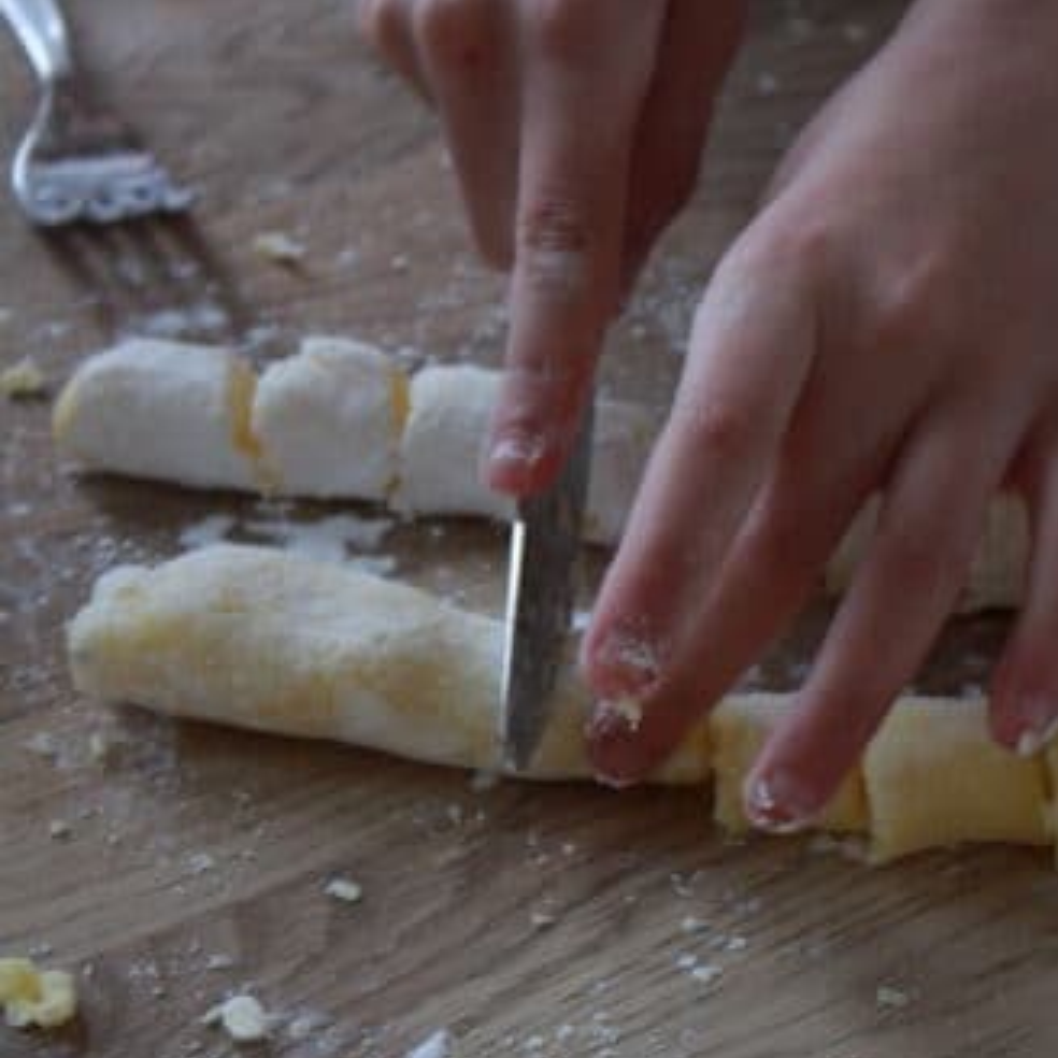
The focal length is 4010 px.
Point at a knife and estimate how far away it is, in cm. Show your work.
Location: (543, 598)
Edge pixels: (511, 772), (591, 398)
Apparent size = √((591 − 511)² + (772 − 398)²) = 382 px
Real size ≈ 5.5 cm
Depth = focal length × real size / apparent size = 4010 × 5.5 / 382 = 57.7 cm
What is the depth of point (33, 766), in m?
0.58
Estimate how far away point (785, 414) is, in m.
0.53
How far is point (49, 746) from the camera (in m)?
0.59
